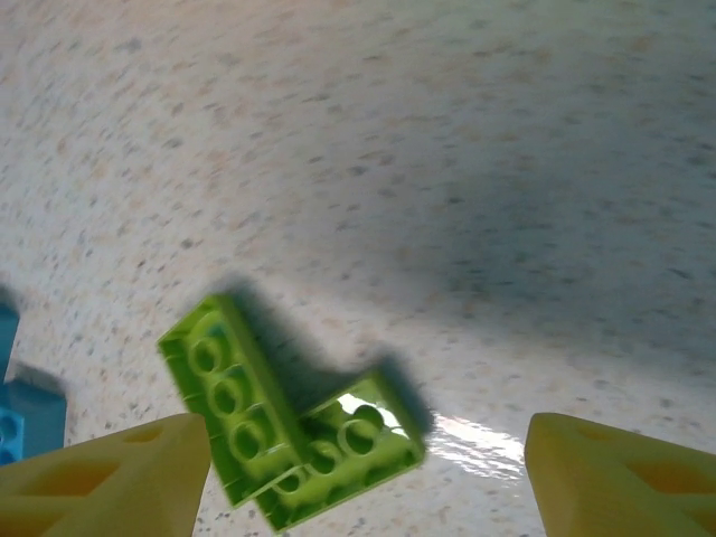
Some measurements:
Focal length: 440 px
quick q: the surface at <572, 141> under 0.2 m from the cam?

Yes.

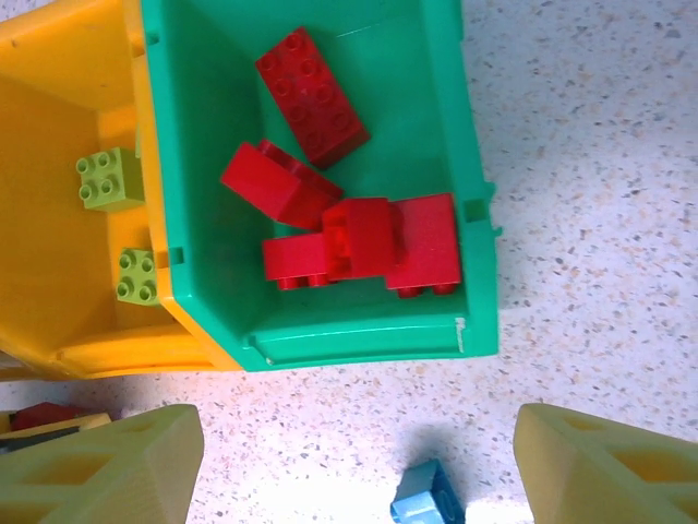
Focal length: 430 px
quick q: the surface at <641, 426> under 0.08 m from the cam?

No.

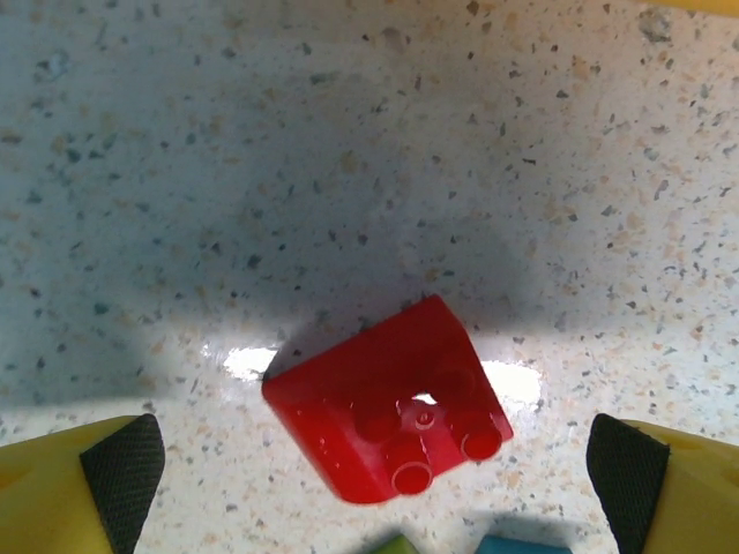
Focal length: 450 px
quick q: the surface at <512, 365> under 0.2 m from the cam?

Yes.

